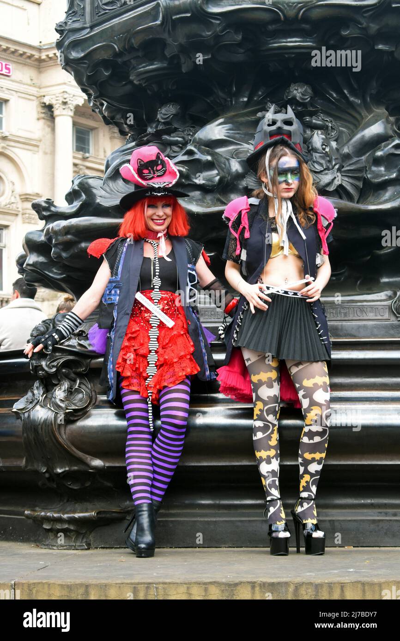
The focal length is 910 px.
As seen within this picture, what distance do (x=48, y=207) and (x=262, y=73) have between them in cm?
149

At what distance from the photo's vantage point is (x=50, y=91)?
3288 cm

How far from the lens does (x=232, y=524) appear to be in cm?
418

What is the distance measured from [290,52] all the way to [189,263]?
1510mm

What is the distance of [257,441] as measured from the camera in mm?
3928

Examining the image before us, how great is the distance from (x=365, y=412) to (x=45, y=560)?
5.10ft

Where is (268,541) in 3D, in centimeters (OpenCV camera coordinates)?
(31, 101, 414)

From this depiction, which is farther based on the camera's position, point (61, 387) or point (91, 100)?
point (91, 100)

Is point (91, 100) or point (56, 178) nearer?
point (91, 100)

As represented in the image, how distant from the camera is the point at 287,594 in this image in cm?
295

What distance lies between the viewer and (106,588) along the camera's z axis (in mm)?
3010

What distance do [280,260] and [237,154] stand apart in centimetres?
127

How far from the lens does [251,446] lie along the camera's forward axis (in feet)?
13.5

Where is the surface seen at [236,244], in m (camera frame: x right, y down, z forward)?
(0.17, -0.35, 4.12)

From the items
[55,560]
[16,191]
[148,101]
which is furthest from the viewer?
[16,191]

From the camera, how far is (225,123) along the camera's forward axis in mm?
5246

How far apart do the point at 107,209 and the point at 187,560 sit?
2.29 meters

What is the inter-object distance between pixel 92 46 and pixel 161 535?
291 centimetres

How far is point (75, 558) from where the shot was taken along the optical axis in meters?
3.85

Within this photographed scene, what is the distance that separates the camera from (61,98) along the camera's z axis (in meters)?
32.8

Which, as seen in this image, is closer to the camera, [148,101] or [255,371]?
[255,371]

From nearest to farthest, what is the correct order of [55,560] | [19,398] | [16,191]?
[55,560] → [19,398] → [16,191]

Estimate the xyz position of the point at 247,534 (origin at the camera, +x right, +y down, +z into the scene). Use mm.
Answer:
(217, 983, 4160)
